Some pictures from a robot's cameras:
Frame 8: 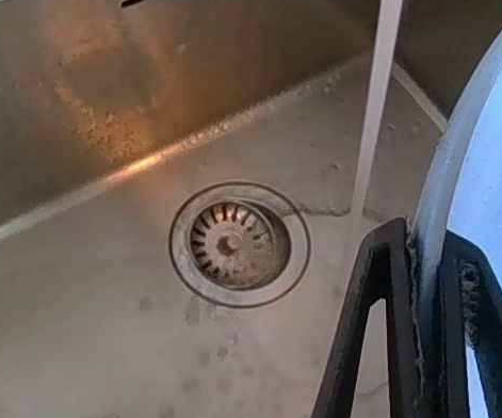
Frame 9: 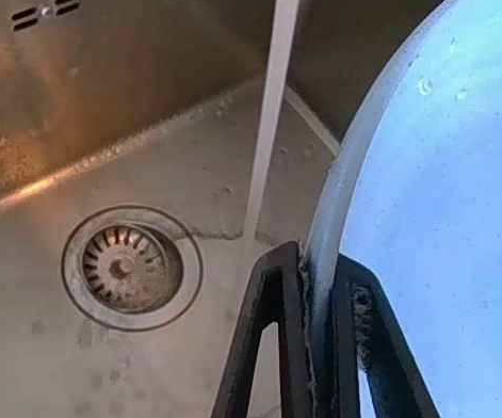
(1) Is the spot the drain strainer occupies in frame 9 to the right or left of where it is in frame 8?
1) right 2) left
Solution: 2
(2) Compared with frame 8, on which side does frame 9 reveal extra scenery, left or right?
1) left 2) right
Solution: 2
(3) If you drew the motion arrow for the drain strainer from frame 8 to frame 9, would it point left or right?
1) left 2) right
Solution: 1
